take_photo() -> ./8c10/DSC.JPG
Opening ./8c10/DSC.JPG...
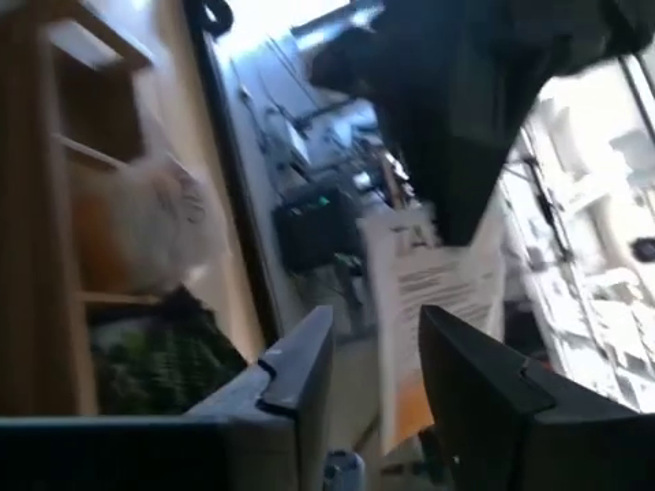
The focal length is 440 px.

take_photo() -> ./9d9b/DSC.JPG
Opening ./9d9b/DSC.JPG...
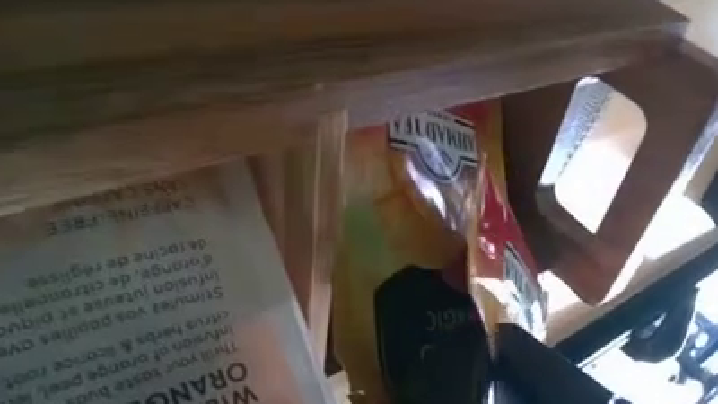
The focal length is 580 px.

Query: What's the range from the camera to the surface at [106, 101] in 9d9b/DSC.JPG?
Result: 7.0 centimeters
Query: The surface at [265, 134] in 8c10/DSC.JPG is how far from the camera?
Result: 347.4 centimeters
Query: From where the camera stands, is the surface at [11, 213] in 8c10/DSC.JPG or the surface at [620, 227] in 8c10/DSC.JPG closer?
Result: the surface at [11, 213] in 8c10/DSC.JPG
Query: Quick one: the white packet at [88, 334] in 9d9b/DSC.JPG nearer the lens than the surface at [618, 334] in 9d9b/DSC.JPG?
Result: yes
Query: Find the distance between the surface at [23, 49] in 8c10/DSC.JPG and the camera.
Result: 22.4 centimeters
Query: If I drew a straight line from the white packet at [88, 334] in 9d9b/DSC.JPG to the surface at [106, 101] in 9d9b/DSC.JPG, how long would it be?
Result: 3.5 centimeters
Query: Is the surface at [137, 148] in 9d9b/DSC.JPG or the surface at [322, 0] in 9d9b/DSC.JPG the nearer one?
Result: the surface at [137, 148] in 9d9b/DSC.JPG
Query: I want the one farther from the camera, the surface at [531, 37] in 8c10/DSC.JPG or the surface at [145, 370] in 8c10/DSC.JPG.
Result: the surface at [145, 370] in 8c10/DSC.JPG
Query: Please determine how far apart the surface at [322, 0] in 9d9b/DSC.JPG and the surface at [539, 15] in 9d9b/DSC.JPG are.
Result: 3.9 centimeters
